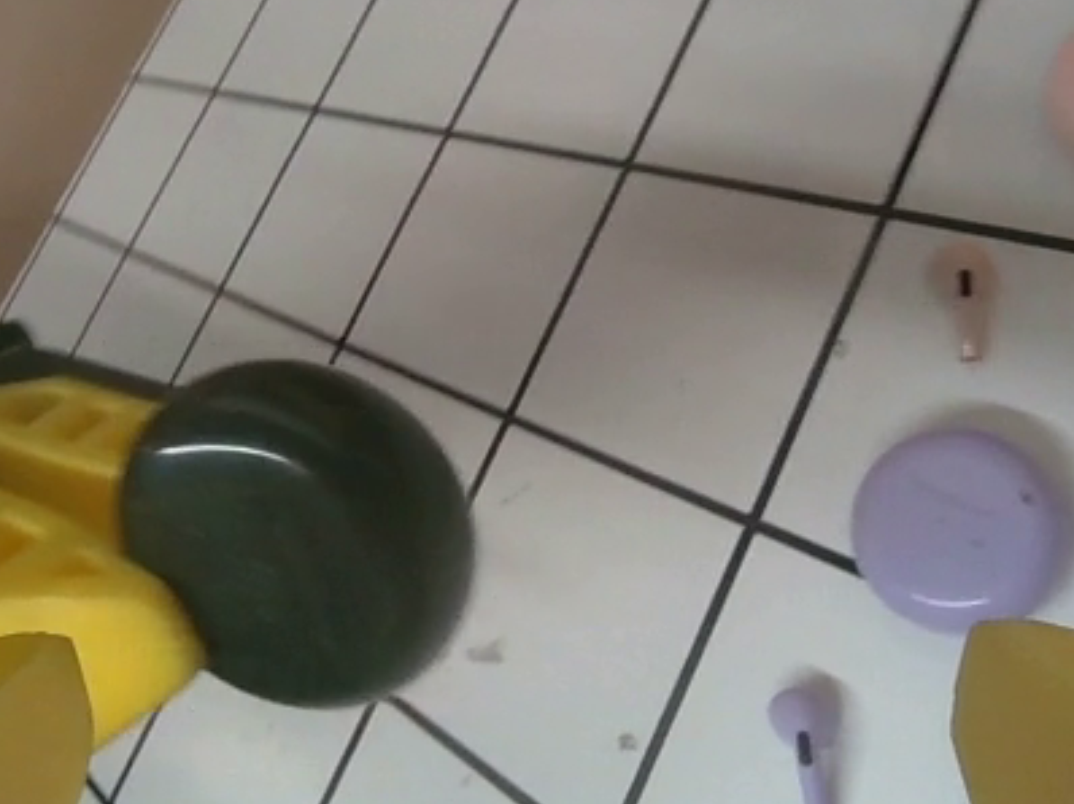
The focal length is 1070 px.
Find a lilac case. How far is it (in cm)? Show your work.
Location: (962, 530)
Edges: (915, 618), (1003, 442)
Span in the image = √((1003 − 915)² + (618 − 442)²) = 197 px
Real span ≈ 4.7 cm
Depth = focal length × real span ÷ span in the image = 1070 × 4.7 ÷ 197 = 25.5 cm
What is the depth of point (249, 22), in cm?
60.4
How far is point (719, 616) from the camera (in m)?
0.296
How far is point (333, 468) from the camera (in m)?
0.125
